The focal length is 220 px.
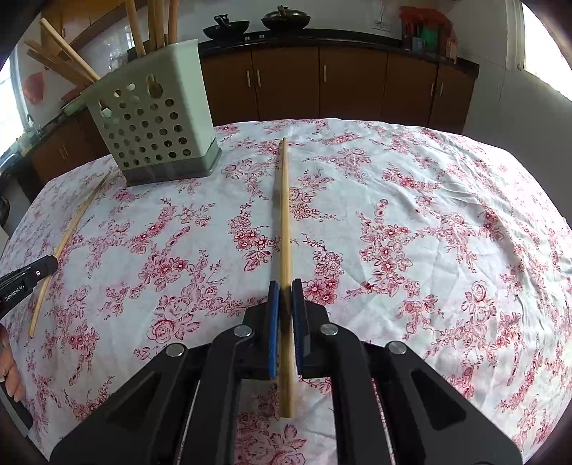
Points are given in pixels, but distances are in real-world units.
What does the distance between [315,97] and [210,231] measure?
1.288 meters

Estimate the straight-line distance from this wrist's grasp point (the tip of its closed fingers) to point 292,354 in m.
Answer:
0.038

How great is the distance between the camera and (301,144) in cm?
25.2

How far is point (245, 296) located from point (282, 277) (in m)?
0.026

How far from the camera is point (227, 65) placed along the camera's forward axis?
0.968 meters

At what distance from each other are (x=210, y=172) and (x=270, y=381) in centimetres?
20.1

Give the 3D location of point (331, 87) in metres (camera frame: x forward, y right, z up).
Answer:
(1.085, 0.275, 0.858)

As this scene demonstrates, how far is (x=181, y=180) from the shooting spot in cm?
22.0

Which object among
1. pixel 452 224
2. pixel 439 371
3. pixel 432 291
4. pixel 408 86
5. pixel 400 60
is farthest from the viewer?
pixel 408 86

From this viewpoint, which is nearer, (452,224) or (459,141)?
(452,224)

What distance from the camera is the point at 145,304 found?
126mm

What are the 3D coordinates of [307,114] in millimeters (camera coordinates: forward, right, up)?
(1232, 137, 729)

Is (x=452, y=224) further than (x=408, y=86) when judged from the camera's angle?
No

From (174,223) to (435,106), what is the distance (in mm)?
1674

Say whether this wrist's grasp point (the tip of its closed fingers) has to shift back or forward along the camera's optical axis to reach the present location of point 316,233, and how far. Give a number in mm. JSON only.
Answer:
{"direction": "forward", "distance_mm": 31}

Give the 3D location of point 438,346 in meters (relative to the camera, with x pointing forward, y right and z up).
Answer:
(0.096, 0.092, -0.068)

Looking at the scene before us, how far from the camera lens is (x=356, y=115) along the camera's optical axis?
1.218 m

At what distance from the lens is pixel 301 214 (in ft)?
0.573

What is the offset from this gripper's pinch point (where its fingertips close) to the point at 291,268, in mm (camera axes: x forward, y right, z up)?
(11, 3, 13)

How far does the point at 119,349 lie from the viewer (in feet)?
0.337

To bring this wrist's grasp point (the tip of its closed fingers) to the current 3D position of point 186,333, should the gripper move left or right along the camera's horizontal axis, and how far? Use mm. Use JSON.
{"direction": "left", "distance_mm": 62}

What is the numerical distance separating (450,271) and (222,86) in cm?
138.8

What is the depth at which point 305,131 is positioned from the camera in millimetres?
275

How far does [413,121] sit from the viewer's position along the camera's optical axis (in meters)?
1.191

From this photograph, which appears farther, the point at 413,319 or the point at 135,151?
the point at 135,151

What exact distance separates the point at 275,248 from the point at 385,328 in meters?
0.090

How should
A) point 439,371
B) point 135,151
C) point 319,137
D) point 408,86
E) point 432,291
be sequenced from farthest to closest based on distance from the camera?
point 408,86
point 319,137
point 135,151
point 432,291
point 439,371
